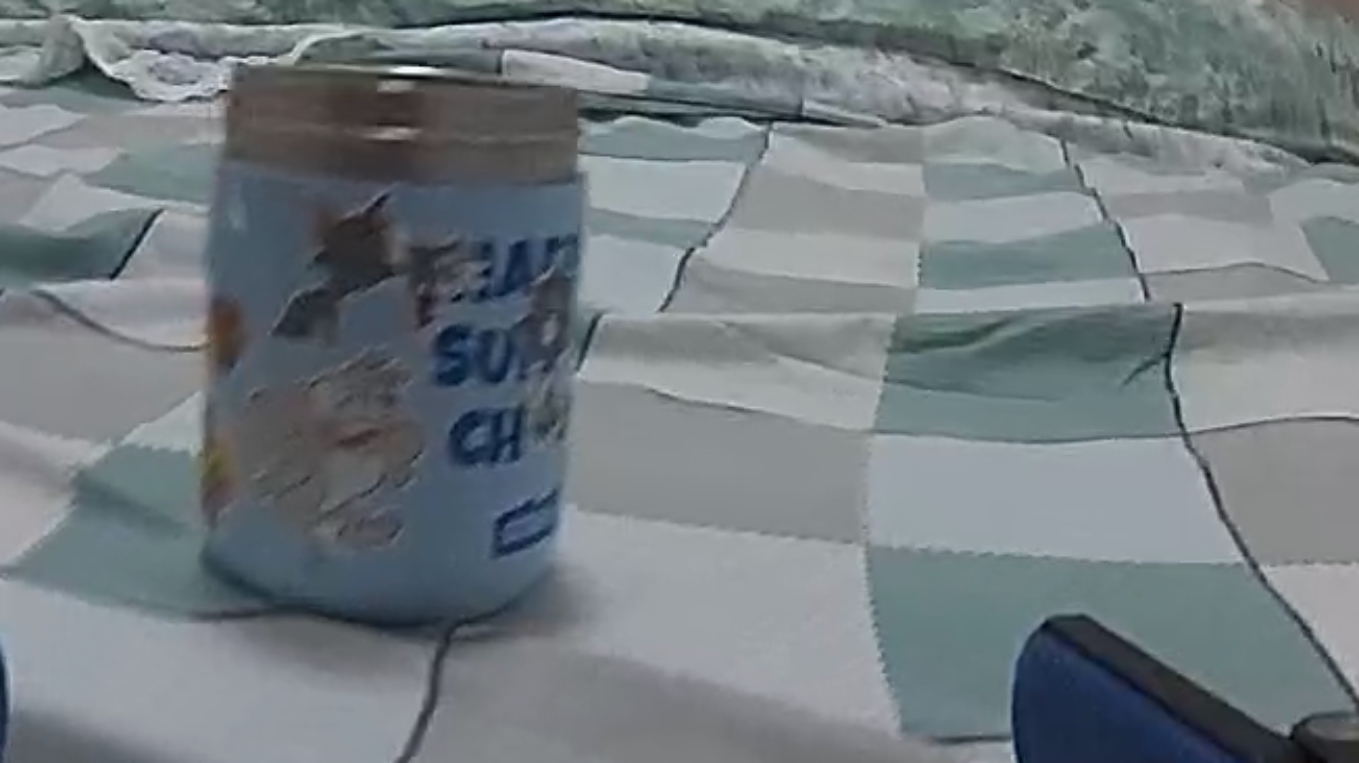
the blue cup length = 112 millimeters.
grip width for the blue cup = 77 millimeters.
